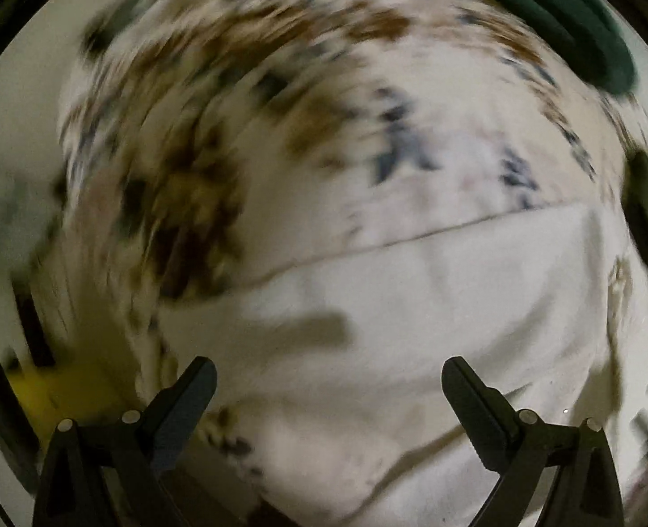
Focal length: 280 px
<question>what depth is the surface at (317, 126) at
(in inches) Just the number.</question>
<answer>7</answer>
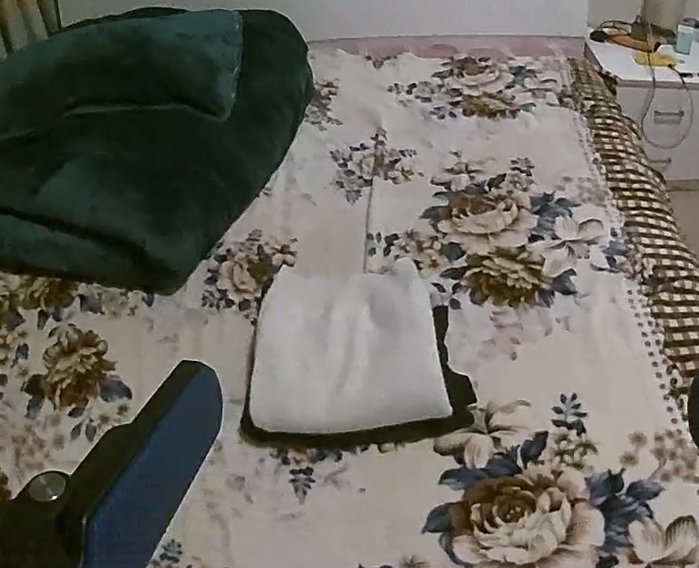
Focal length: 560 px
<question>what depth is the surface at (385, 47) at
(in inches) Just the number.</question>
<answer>56</answer>
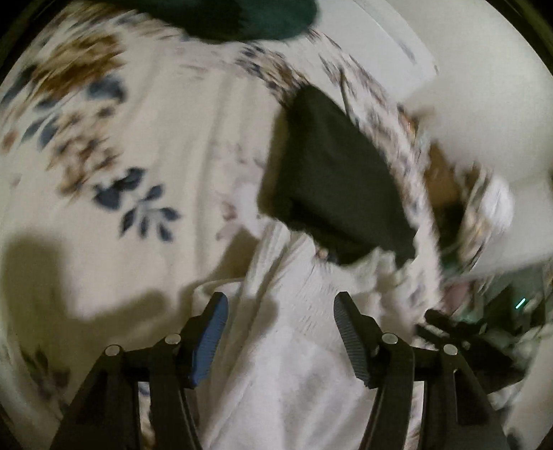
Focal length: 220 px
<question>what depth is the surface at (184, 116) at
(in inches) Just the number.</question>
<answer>7</answer>
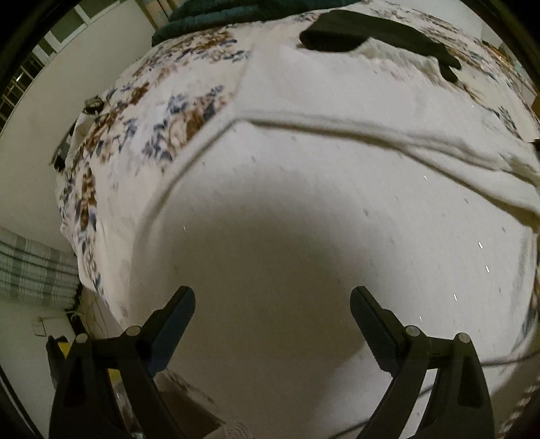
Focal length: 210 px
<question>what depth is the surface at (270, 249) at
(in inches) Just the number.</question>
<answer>6</answer>
